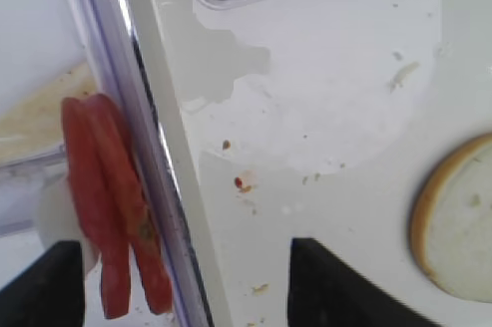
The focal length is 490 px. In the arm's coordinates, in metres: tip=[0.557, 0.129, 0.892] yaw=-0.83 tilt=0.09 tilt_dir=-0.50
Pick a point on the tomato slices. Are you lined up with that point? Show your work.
Tomato slices: pixel (113, 215)
Spot straight below the gripper: (163, 145)
Offset right in the image ~ -0.022 m
Offset up in the image ~ -0.015 m
Image right, in the arm's axes = (cos(yaw), sin(yaw)) = (cos(-0.83), sin(-0.83)) = (0.675, -0.738)
Image up, in the arm's axes = (-sin(yaw), cos(yaw)) = (0.738, 0.675)
Move = offset right * image right + offset up * image up = -0.022 * (0.675, -0.738) + (-0.015) * (0.738, 0.675) = (-0.026, 0.006) m
Goal = tip + move = (0.557, 0.129) + (-0.026, 0.006) = (0.531, 0.135) m
Distance to move = sqrt((-0.026)**2 + 0.006**2) = 0.027 m
Lined up (within 0.02 m)? 0.027 >= 0.02, so no
